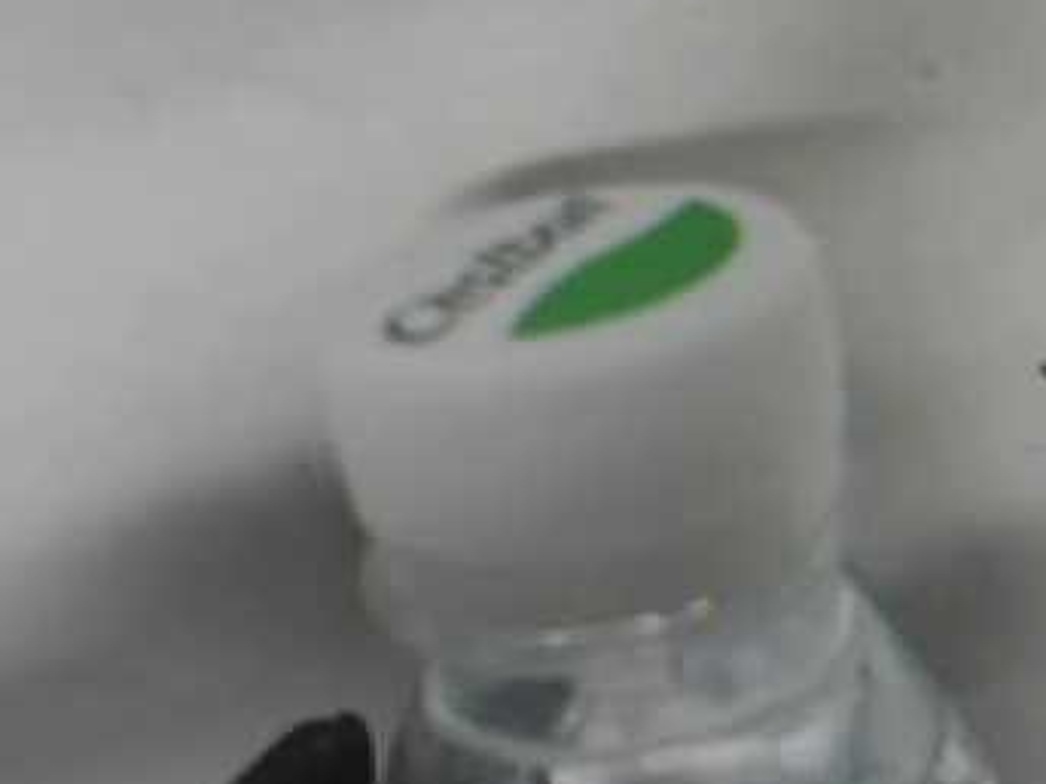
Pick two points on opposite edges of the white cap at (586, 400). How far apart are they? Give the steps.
Actual size ≈ 3.2 cm
Endpoints: (553, 200), (622, 618)
Size in pixels = sqrt((622 - 553)^2 + (618 - 200)^2) = 424 px
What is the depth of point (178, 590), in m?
0.13
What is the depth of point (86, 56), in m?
0.11
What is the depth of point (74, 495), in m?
0.13
